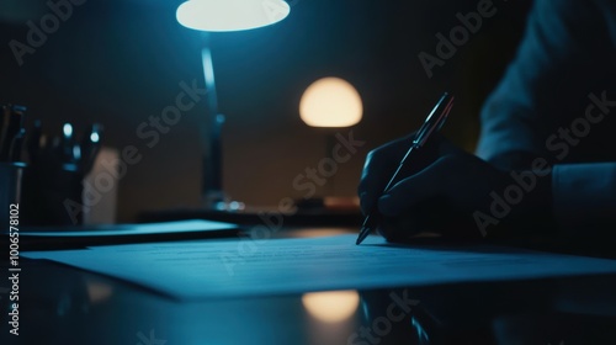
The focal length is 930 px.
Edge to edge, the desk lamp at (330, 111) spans 15.7 cm.
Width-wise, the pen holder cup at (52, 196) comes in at 7.2 cm.
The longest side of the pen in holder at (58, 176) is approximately 12.5 cm.
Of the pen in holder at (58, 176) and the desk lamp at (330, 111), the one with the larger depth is the desk lamp.
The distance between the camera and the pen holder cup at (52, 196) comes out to 112.9 cm.
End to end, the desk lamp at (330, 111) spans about 32.1 cm.
